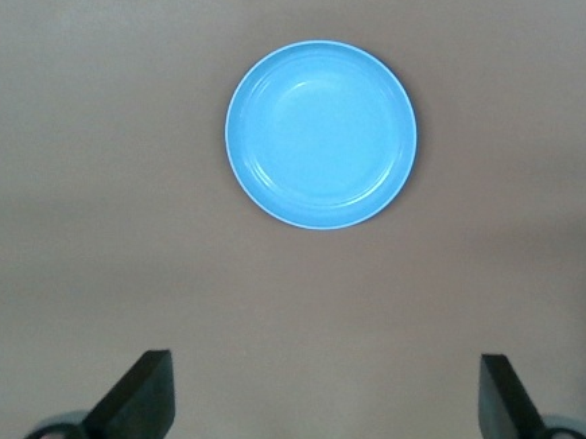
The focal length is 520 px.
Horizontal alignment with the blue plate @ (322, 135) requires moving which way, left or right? For the blue plate @ (322, 135), it's left.
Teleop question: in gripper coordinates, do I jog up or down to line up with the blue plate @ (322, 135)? It's up.
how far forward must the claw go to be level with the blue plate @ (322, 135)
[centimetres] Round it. Roughly 40 centimetres.
